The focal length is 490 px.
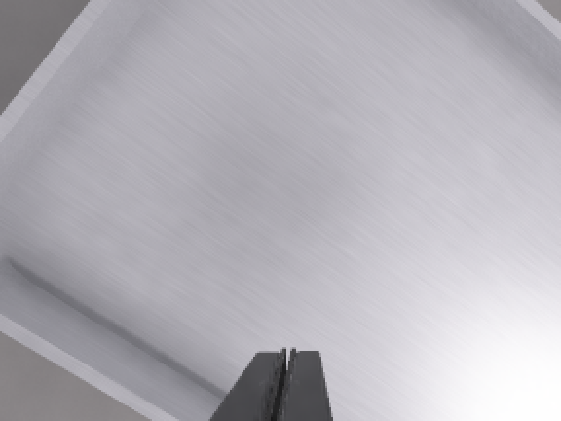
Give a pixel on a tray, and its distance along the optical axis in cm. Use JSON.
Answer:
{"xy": [371, 209], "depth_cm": 19.6}

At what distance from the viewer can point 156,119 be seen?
193 millimetres

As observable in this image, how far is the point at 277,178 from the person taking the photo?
195 mm

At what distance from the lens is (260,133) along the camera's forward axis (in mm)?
192

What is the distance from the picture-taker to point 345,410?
20.8 cm

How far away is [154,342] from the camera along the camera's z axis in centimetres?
20.5

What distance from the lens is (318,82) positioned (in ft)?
0.620
